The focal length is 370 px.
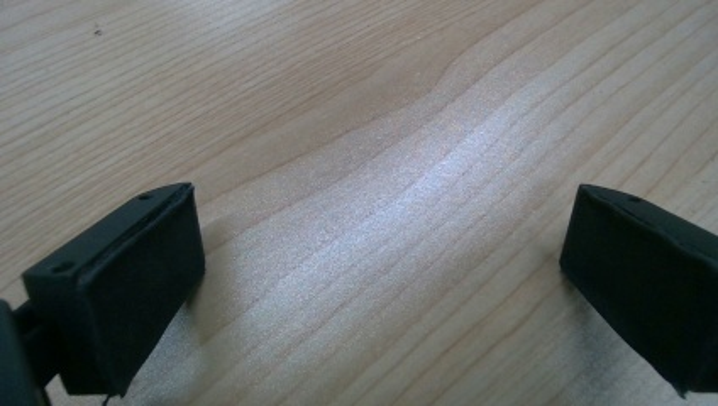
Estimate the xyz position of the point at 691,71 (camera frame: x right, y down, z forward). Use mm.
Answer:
(113, -45, 124)

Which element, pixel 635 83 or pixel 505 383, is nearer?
pixel 505 383

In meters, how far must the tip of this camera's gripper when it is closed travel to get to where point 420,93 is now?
0.04

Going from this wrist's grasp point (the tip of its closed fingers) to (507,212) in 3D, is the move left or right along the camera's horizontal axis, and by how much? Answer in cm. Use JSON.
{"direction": "right", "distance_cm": 3.2}

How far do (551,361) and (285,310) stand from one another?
6.8 cm

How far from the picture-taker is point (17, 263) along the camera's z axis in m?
0.10

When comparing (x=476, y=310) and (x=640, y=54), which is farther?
(x=640, y=54)

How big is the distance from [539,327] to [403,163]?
0.06 metres

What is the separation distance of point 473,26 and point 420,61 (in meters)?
0.03

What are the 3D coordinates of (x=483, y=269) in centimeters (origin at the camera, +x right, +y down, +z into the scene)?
(3.3, 1.8, 9.9)

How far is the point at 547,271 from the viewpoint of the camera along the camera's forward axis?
0.10 meters

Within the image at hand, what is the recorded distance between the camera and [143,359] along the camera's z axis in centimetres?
6.5

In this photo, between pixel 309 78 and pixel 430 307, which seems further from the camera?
pixel 309 78

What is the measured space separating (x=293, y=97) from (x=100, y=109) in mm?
61

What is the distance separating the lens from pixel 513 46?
0.418ft

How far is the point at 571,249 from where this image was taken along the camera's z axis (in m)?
0.09

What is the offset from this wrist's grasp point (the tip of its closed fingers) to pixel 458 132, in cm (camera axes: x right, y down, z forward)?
(2.1, -2.4, 0.2)

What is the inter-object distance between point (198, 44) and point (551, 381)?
14.6 centimetres

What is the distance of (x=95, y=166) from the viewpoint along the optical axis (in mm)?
108

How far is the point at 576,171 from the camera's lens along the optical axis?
11.0 centimetres

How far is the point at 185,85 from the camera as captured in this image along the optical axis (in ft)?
0.39

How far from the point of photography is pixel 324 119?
0.12 m

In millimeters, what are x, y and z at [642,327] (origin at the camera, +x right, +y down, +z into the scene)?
(52, 23, 67)

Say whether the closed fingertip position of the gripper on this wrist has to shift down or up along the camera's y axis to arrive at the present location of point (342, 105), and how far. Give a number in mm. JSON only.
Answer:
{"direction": "up", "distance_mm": 33}

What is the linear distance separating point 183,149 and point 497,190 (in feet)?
0.31
